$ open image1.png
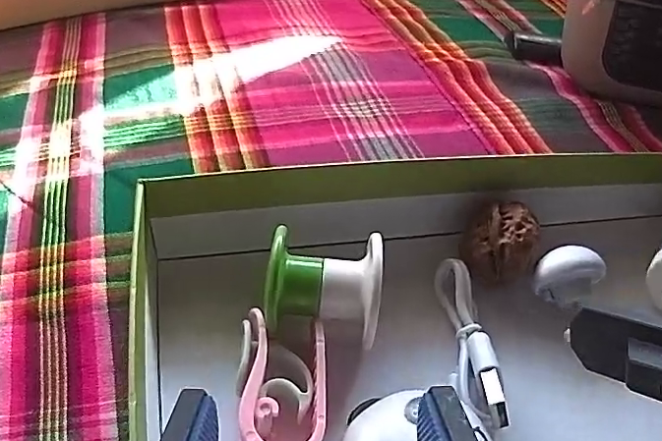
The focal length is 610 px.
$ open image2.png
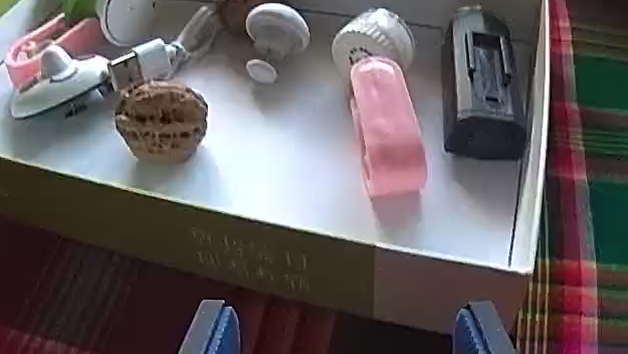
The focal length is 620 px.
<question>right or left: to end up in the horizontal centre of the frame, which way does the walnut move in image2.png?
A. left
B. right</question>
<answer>B</answer>
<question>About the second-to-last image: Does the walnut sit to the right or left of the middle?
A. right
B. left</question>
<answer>A</answer>
